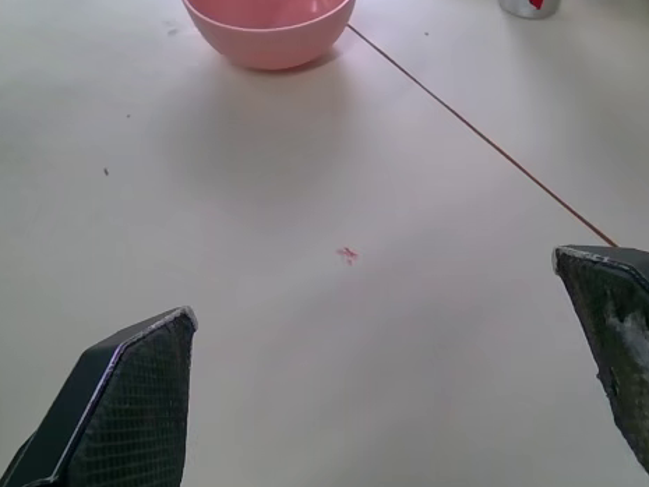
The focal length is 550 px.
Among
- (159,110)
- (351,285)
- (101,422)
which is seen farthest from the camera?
(159,110)

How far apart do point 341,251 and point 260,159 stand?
9.2 cm

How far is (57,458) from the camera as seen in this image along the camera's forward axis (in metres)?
0.060

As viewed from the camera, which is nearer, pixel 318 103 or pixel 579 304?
pixel 579 304

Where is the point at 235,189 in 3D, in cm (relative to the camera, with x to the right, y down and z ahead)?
(-5.5, -3.4, 34.4)

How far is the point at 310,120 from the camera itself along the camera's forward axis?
37.7cm

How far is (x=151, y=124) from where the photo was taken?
15.16 inches

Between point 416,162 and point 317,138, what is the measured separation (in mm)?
67

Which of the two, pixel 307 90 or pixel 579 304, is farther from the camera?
pixel 307 90

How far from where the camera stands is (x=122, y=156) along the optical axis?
367 mm

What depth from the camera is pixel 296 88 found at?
399mm

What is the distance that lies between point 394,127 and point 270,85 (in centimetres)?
9.8

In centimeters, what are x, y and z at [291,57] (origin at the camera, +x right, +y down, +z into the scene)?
(-2.4, -13.2, 39.7)

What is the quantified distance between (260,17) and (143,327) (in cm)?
40.5

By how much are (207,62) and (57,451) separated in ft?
1.328

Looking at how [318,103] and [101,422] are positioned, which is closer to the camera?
[101,422]

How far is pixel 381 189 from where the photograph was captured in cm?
34.3

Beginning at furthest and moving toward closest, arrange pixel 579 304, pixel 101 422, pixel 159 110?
pixel 159 110, pixel 579 304, pixel 101 422

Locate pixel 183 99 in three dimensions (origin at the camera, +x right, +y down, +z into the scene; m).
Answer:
(-0.101, -0.103, 0.400)

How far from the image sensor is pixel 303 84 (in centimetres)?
40.2

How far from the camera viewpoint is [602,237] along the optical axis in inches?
12.93

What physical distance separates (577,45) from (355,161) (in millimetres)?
223

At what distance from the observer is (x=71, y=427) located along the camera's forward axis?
6.4cm
